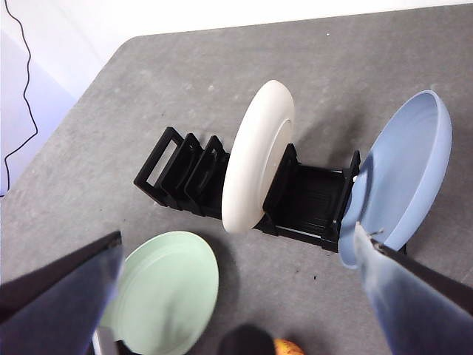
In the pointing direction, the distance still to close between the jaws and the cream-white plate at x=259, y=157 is 21.2 cm.
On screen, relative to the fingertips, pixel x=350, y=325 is lower.
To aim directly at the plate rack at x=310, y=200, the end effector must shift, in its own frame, down.
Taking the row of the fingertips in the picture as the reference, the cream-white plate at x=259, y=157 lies above it.
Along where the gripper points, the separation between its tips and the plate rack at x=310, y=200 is 32.4 cm.
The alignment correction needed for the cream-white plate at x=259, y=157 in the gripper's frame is 1.8 cm to the right and 3.3 cm down.
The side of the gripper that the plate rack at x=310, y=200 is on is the right.
